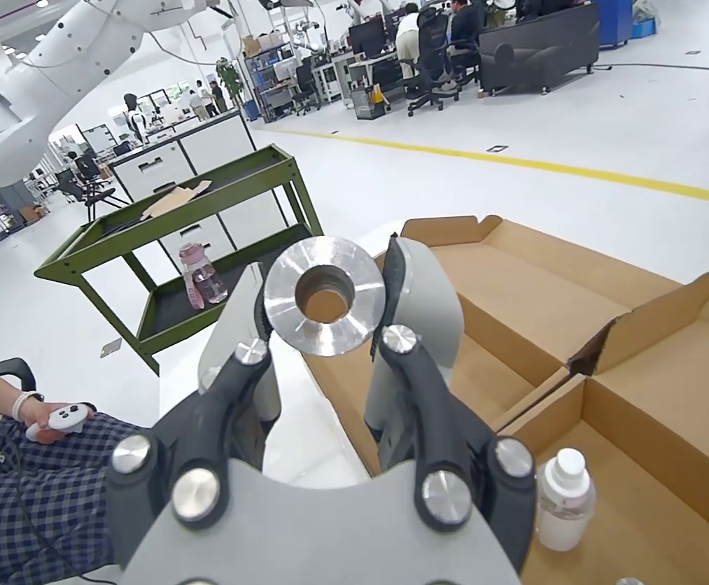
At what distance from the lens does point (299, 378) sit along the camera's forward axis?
51.6 centimetres

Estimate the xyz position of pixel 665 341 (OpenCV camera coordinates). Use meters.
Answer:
(0.325, 0.052, 0.348)

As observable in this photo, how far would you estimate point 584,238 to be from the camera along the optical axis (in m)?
1.436

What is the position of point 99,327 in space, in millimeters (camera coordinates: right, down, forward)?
(-1685, 239, 2089)

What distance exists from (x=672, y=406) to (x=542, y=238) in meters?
0.361

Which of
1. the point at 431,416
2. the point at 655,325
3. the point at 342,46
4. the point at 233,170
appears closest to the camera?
the point at 431,416

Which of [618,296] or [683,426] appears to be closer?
[683,426]

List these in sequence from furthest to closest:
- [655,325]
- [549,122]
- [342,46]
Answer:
1. [342,46]
2. [549,122]
3. [655,325]

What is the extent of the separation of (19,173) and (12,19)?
8266 mm

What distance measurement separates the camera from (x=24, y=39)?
483.9 cm

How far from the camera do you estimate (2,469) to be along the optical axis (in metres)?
0.578

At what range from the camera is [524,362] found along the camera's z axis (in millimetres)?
382

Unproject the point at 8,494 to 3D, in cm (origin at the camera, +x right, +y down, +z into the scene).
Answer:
(-59.0, 35.0, 51.5)

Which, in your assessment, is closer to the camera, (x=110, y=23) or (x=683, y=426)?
(x=683, y=426)

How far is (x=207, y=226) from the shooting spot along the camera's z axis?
7.182 feet

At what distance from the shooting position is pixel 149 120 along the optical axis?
16.868 ft

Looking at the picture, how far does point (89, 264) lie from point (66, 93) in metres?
0.538

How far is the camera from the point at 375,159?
3167 millimetres

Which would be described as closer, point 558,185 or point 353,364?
point 353,364

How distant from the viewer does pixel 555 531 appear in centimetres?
25.3

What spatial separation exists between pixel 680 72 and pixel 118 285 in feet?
17.325

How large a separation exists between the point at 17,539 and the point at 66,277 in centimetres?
57.2
